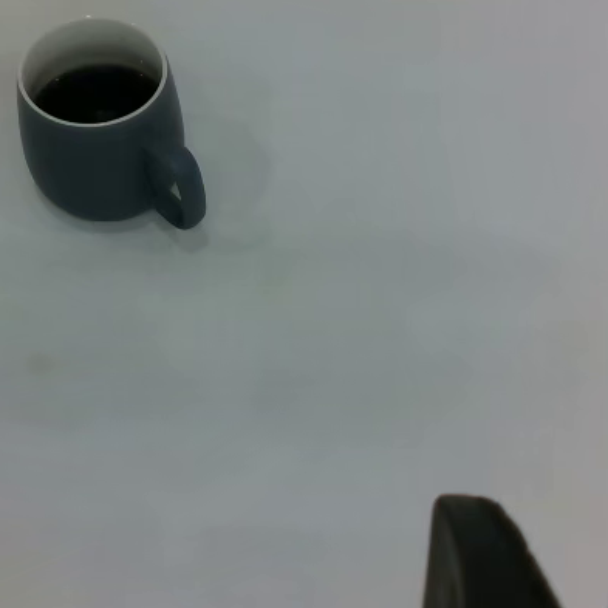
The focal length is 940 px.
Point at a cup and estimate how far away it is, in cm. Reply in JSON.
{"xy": [119, 167], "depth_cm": 51.7}
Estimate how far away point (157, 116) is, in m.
0.51
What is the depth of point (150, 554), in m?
0.47
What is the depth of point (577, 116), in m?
0.61
